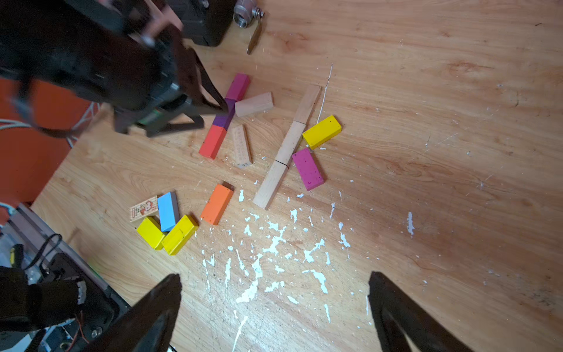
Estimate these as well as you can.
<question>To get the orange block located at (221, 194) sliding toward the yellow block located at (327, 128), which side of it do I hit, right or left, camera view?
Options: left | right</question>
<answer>left</answer>
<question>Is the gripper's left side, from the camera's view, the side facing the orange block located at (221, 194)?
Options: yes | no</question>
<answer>yes</answer>
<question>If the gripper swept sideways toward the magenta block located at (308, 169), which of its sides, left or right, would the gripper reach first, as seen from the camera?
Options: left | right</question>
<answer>left</answer>
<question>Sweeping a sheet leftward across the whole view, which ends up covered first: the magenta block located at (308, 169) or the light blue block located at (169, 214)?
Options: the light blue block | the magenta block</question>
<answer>the magenta block</answer>
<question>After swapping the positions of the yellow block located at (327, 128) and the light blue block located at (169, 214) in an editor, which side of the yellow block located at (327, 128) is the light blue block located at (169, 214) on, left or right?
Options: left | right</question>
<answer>right</answer>
